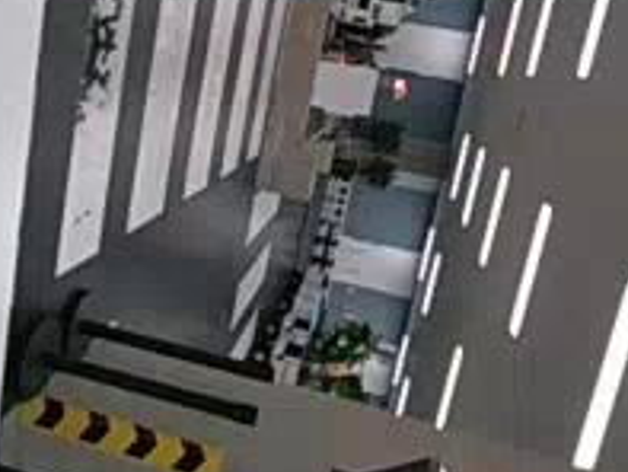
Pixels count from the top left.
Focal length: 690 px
Question: So how far away from us is the spot at (400, 192) in this picture?
Answer: 15.19 m.

Question: please estimate depth for the spot at (205, 90)
Answer: 4.15 m.

Question: What distance is the spot at (160, 87) from the camera at?
Answer: 3.34 m.

Question: For this image, determine the depth of the spot at (422, 438).
Answer: 3.15 m.

Question: Tell me how far into the scene the spot at (326, 78) sits, measured from the camera.
Answer: 8.73 m.

Question: Is the camera closer to the spot at (447, 253) than to the spot at (205, 381)? (Y/N)
Answer: N.

